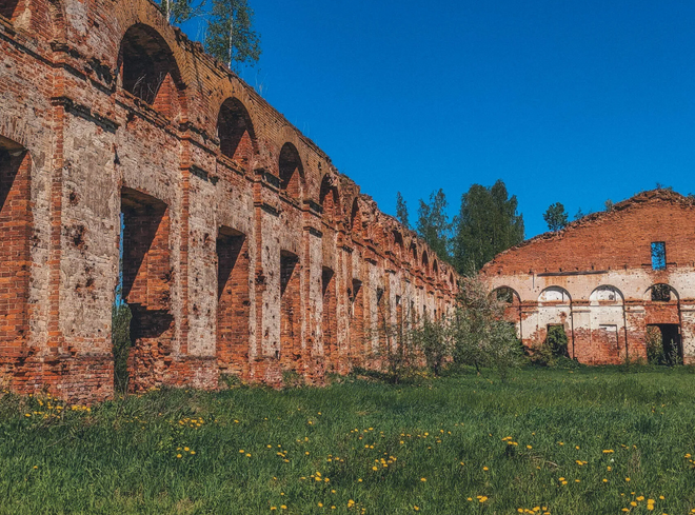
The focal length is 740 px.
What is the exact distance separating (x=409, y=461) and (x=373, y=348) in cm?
1691

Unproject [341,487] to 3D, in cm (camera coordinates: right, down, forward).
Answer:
(-5, 183, 593)

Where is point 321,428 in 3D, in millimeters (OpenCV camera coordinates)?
(-304, 1983, 8619)

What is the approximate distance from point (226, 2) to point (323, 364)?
50.2 ft

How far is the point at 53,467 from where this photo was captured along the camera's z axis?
581 centimetres

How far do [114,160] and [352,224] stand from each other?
14.0 m

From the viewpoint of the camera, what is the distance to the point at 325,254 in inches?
793

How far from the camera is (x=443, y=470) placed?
21.1ft

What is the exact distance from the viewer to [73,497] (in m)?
5.18

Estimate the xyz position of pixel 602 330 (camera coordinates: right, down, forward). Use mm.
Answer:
(11132, 3166, 32790)

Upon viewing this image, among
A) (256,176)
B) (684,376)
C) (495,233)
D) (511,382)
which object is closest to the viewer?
(256,176)

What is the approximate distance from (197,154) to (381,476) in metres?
8.10

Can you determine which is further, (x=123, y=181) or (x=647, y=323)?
(x=647, y=323)

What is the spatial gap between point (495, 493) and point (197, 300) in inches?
308

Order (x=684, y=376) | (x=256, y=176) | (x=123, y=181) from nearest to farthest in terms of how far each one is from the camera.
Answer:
(x=123, y=181) → (x=256, y=176) → (x=684, y=376)

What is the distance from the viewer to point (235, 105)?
597 inches

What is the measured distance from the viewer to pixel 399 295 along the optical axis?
28546 millimetres

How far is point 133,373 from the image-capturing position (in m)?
11.8

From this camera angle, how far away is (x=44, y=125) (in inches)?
358

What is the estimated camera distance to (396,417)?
32.1 ft

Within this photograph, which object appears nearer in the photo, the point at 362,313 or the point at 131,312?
the point at 131,312

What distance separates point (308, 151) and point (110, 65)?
9009 millimetres

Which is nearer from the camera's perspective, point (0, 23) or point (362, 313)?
point (0, 23)
